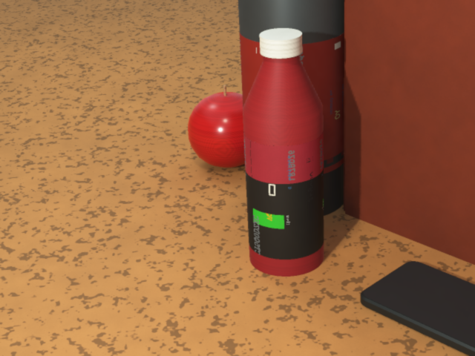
**Question:** The bottle at (283, 161) is how far from the camera (cm)?
**Answer:** 64.2 cm.

**Question:** Tell me the distance from the viewpoint to the spot at pixel (94, 74). Use cm.
**Answer:** 114.2 cm.

**Question:** Is the spot at pixel (253, 184) less than 150 cm from the camera?
**Answer:** Yes.

**Question:** Please report how much more distance separates the camera from the spot at pixel (126, 80) than from the spot at pixel (450, 101). Use cm.
**Answer:** 46.4 cm.

**Question:** Depth estimate for the spot at pixel (240, 207), please. Use cm.
**Answer:** 79.1 cm.

**Question:** For this image, determine the depth of the spot at pixel (274, 254). Use cm.
**Answer:** 67.7 cm.

**Question:** What is the true 3D distance from the bottle at (283, 161) to the spot at pixel (253, 184) (cm)?
**Answer:** 3.4 cm.

**Question:** From the camera, how far is the spot at pixel (259, 236) (cm)?
**Answer:** 67.9 cm.

